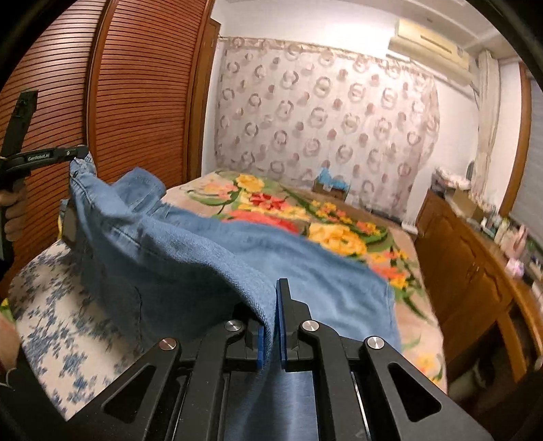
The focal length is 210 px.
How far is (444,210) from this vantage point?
4.297ft

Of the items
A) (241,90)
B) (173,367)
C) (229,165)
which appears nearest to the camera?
(173,367)

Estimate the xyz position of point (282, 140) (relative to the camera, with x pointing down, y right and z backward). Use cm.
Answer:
(-78.5, 10.8, -198.8)

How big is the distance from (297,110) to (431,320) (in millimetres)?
1933

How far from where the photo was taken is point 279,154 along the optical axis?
2053 millimetres

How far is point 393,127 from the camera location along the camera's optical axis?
157.3 centimetres

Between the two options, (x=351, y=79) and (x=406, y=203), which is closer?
(x=351, y=79)

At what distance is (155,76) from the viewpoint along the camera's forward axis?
2.635 feet

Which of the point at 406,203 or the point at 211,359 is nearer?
the point at 211,359

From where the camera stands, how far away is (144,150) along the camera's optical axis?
95.5 cm

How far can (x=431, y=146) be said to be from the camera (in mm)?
1492

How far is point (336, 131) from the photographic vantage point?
1.799 meters

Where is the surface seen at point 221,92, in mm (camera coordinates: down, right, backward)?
(-1368, -521, -1922)

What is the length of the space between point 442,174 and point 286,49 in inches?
72.84

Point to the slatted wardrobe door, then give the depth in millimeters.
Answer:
(135, 100), 762 millimeters

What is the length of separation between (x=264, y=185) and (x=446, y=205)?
148.1 centimetres

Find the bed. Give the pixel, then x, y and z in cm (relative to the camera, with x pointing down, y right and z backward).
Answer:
(341,217), at (-1.8, 40.4, -118.6)

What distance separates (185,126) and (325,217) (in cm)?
103.5

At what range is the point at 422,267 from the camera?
1458 millimetres
